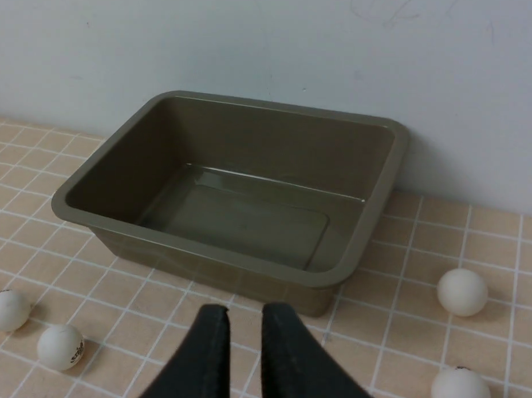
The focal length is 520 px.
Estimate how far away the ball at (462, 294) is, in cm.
44.3
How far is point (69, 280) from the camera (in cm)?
55.4
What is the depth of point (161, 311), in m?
0.51
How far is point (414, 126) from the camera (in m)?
0.52
